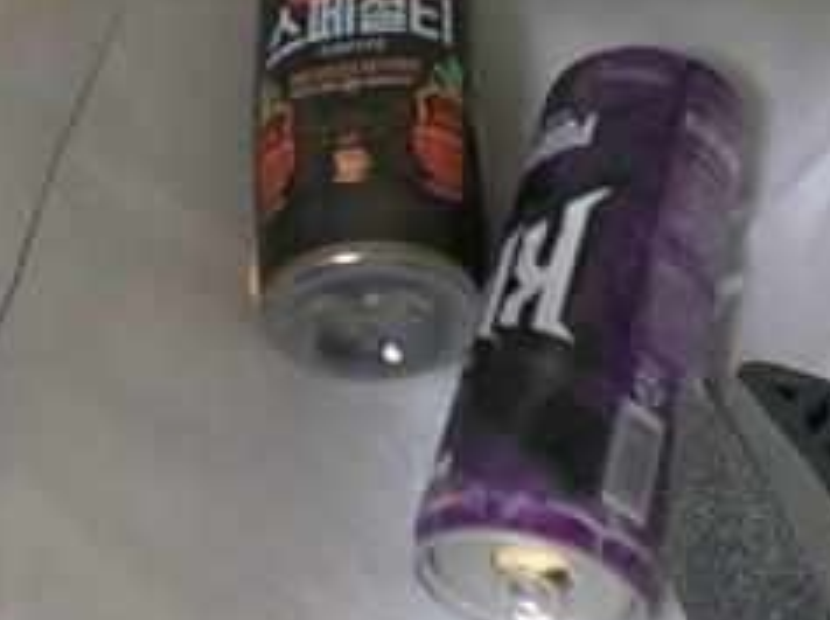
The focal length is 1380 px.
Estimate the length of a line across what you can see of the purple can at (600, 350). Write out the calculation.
True size ~ 5.1 cm
Edge pixels: (482, 329), (696, 368)
Size in the image = sqrt((696 - 482)**2 + (368 - 329)**2) = 218 px
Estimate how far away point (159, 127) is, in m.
0.41
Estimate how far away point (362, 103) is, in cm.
36.6
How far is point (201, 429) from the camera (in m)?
0.33
